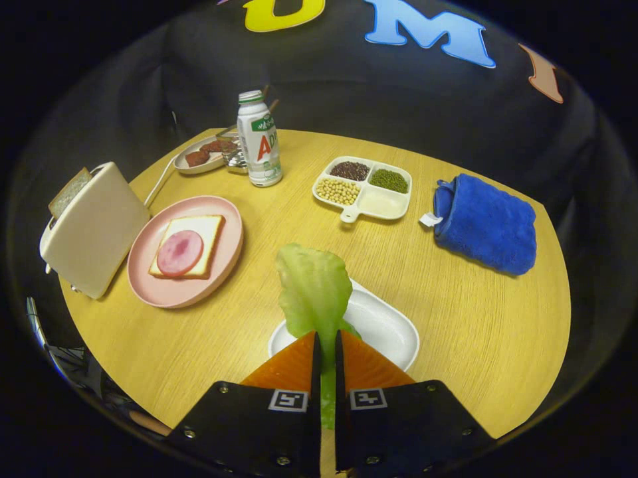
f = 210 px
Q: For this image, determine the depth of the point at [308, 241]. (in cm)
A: 30.0
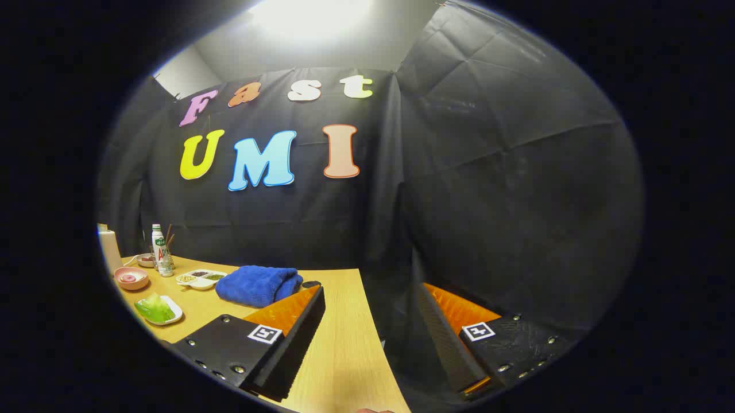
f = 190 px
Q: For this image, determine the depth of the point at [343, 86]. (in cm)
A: 55.1
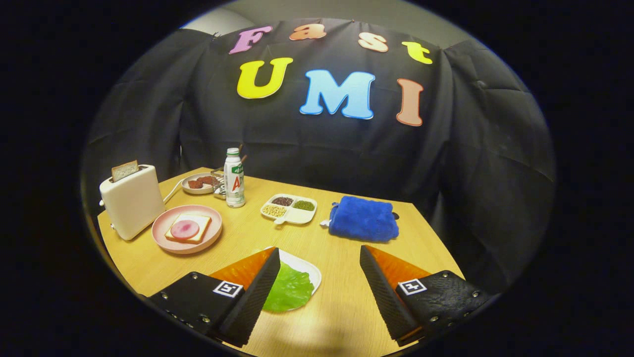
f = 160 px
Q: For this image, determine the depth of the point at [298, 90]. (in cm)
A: 57.9
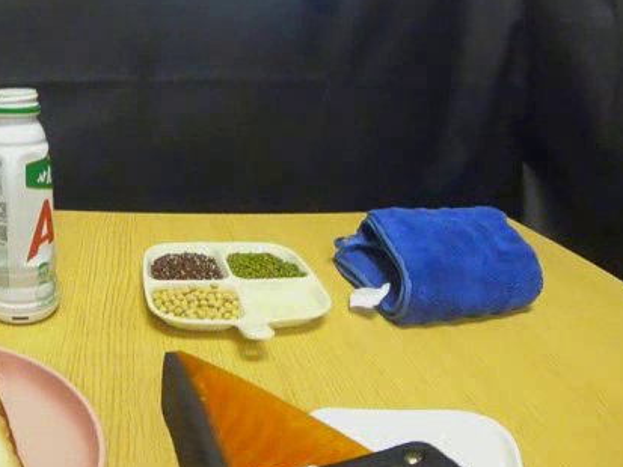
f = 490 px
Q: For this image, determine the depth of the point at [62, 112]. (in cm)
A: 61.1
